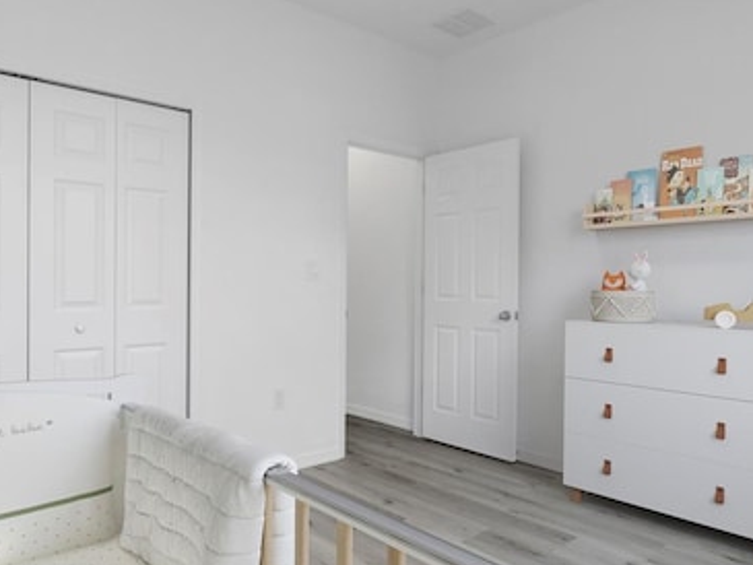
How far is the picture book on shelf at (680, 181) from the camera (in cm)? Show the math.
Edges: (680, 147), (680, 208)
Physical size ≈ 30.5 cm
Size in the image = 208 − 147 = 61 px
Focal length ≈ 580 px
Depth = focal length × physical size / size in the image = 580 × 30.5 / 61 = 290.0 cm
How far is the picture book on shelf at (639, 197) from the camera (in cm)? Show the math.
Edges: (641, 168), (649, 220)
Physical size ≈ 27.6 cm
Size in the image = √((649 − 641)² + (220 − 168)²) = 53 px
Depth = focal length × physical size / size in the image = 580 × 27.6 / 53 = 302.0 cm
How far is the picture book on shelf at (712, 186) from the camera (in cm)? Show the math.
Edges: (712, 165), (710, 214)
Physical size ≈ 23.7 cm
Size in the image = √((712 − 710)² + (214 − 165)²) = 49 px
Depth = focal length × physical size / size in the image = 580 × 23.7 / 49 = 280.5 cm
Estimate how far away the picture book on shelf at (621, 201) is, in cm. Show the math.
Edges: (620, 178), (619, 220)
Physical size ≈ 22.8 cm
Size in the image = √((620 − 619)² + (220 − 178)²) = 42 px
Depth = focal length × physical size / size in the image = 580 × 22.8 / 42 = 314.9 cm
